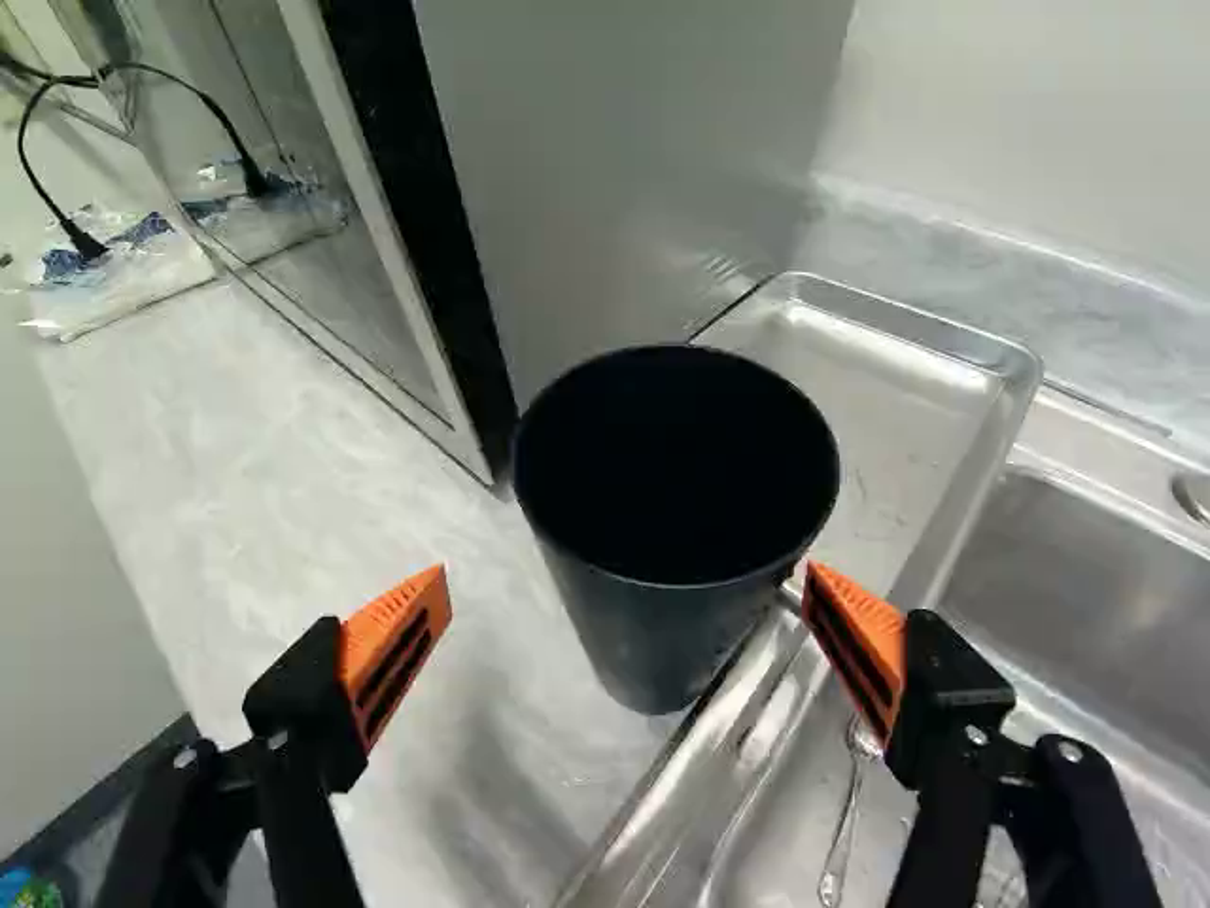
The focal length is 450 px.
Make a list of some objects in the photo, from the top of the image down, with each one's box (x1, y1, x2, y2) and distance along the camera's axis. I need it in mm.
metal baking tray: [556, 272, 1042, 908]; 358 mm
black plastic bin: [514, 344, 839, 713]; 196 mm
stainless steel sink: [624, 392, 1210, 908]; 339 mm

